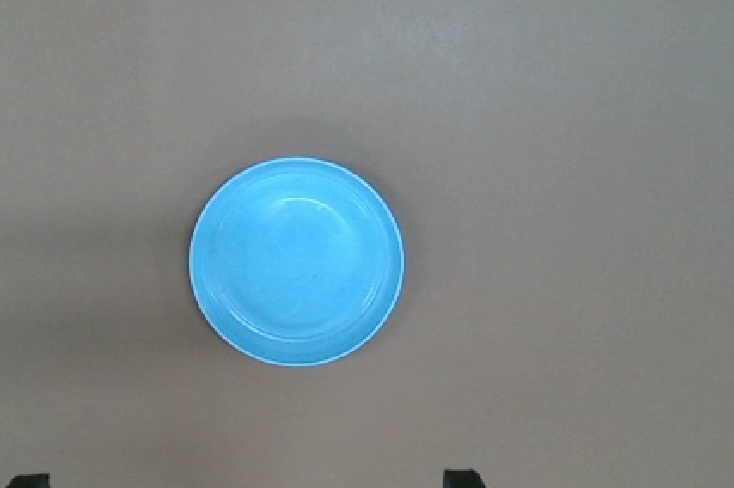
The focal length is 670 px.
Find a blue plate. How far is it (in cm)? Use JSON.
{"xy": [296, 260], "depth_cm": 63.5}
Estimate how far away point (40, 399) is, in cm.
66.9
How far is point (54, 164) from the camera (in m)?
0.624
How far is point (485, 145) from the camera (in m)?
0.617
